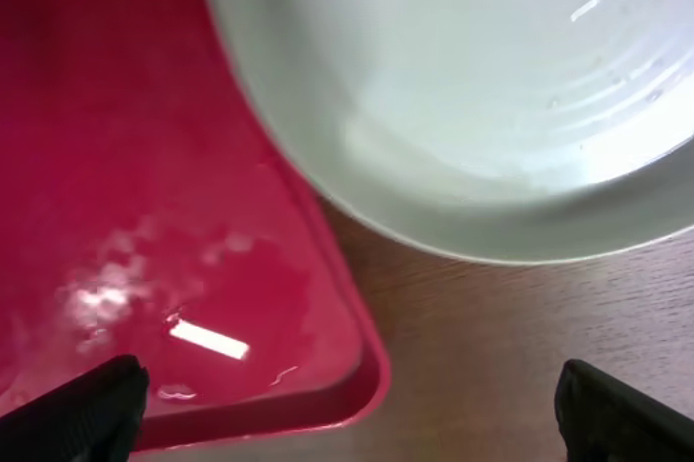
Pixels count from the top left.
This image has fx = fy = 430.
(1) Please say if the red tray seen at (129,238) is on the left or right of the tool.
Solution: left
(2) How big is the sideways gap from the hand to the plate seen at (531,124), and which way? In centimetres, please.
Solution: right by 6.5
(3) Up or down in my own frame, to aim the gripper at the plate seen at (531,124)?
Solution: up
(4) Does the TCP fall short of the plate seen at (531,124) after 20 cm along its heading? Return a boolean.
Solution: False
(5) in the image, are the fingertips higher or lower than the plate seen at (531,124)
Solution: Lower
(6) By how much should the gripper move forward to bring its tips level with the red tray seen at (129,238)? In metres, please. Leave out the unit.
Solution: 0.108
